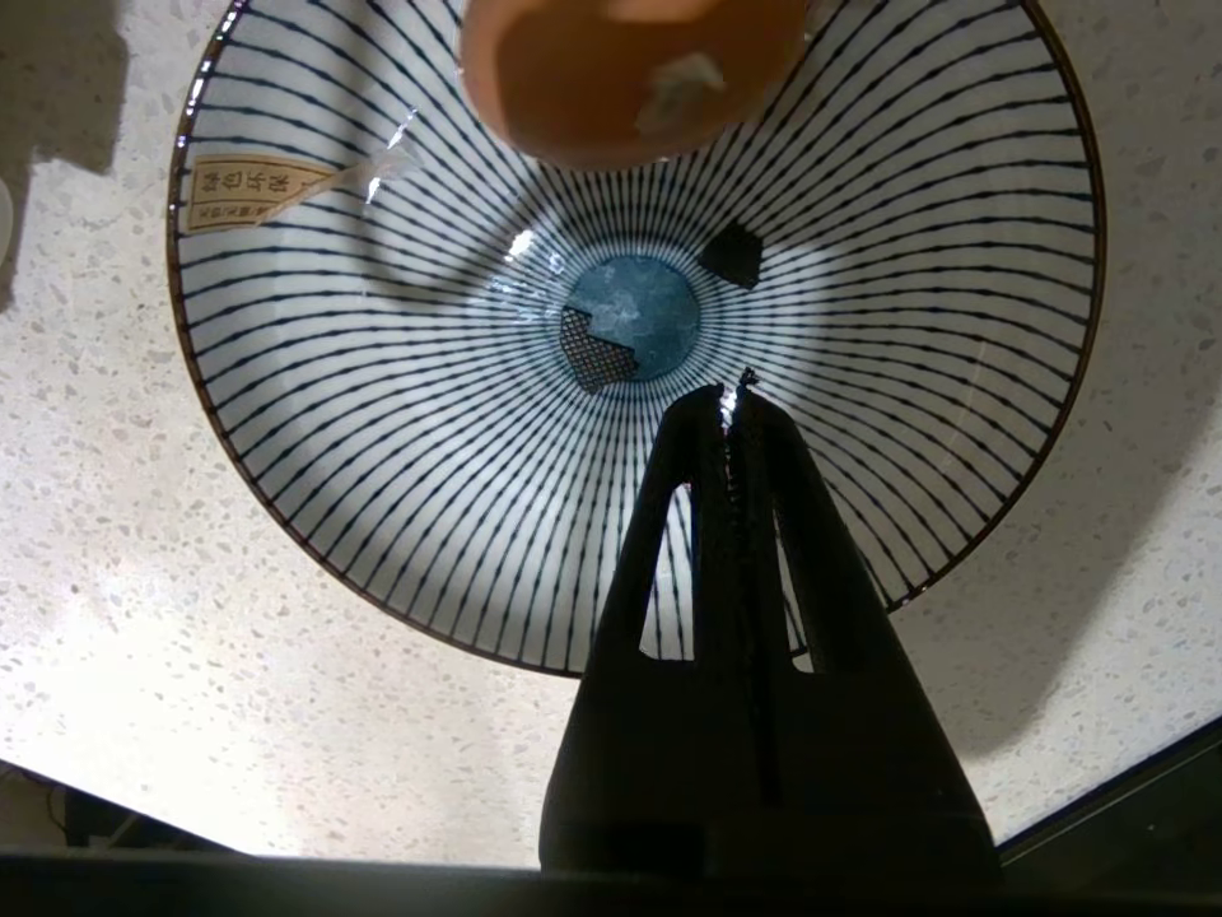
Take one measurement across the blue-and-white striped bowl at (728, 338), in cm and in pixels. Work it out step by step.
Real span ≈ 18.1 cm
Endpoints: (182, 338), (1092, 338)
Apparent span = 1092 − 182 = 910 px
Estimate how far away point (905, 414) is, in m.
0.195
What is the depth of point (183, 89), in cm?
16.9
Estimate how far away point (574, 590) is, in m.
0.217
